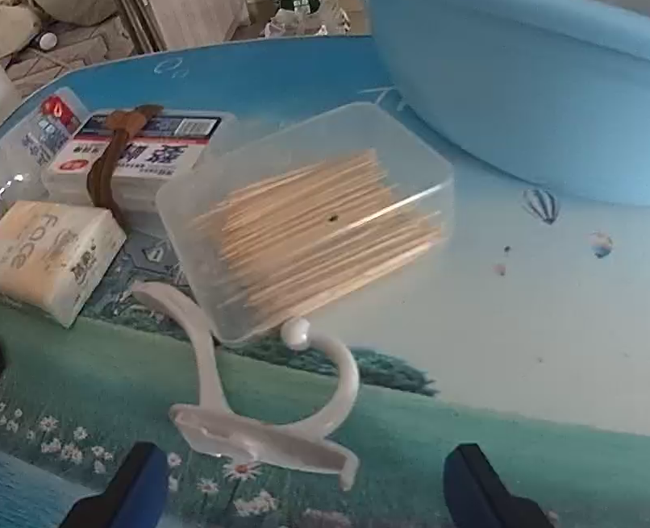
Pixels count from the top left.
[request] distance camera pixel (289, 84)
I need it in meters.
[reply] I'd say 0.260 meters.
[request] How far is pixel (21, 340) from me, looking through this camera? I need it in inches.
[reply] The camera is 6.8 inches from pixel (21, 340).
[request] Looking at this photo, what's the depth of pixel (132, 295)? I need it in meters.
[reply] About 0.179 meters from the camera.
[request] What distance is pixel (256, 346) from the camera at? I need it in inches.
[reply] Roughly 6.2 inches from the viewpoint.
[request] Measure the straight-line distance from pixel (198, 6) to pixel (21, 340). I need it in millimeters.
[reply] Roughly 1123 millimeters.
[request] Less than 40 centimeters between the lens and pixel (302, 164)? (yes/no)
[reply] Yes
